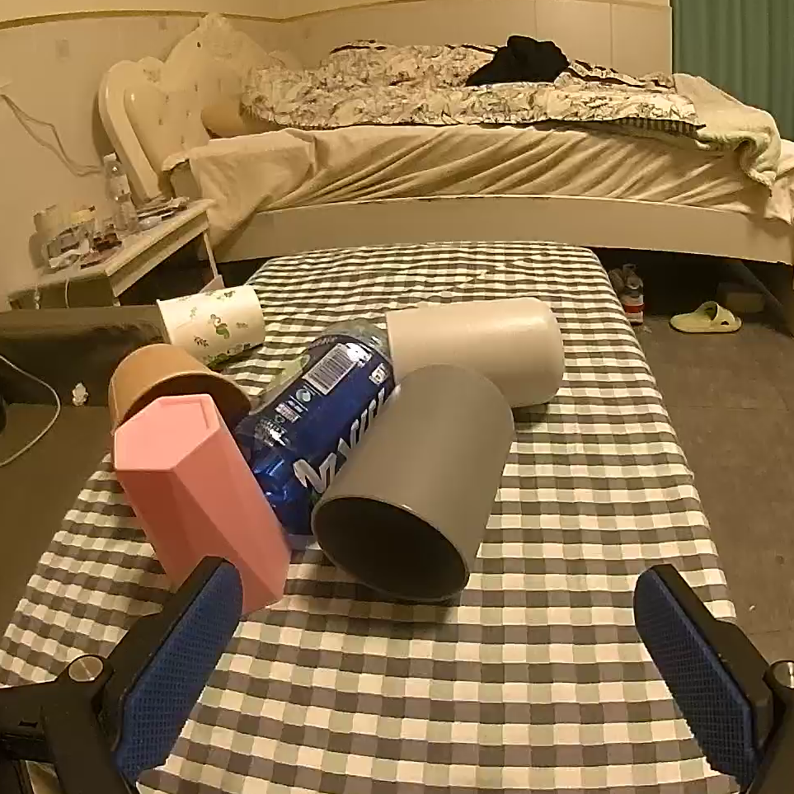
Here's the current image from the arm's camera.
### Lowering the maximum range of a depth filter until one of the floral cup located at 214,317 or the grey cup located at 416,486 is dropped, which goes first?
the floral cup

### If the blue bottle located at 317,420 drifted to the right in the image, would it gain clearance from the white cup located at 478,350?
no

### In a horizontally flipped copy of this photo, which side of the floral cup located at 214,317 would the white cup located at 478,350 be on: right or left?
left

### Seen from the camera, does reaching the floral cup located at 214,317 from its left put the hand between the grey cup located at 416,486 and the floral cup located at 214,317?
no

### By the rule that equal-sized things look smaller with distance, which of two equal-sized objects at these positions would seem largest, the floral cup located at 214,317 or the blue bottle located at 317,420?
the blue bottle

